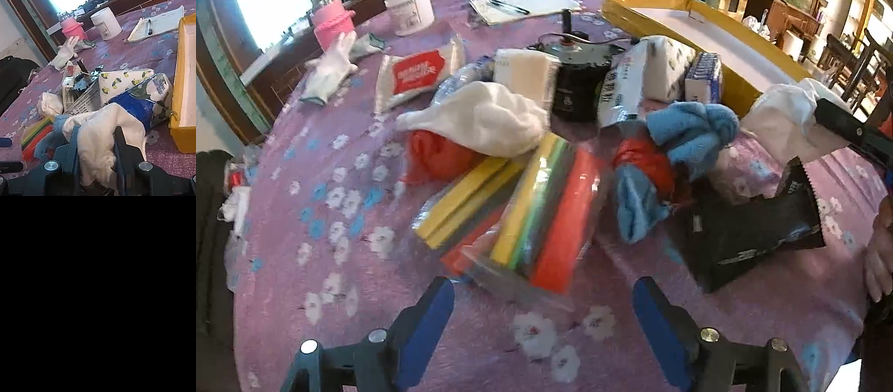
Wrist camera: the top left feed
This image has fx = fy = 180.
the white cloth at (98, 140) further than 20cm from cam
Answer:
no
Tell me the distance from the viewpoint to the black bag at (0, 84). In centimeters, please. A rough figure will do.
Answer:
It's roughly 141cm from the lens.
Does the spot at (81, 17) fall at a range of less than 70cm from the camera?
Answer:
no
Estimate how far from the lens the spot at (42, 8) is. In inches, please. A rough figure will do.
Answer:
Its depth is about 62in.
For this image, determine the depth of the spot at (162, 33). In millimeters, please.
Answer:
It's about 438mm away.
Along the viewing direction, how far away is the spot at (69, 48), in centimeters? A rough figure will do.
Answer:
Close to 66cm.
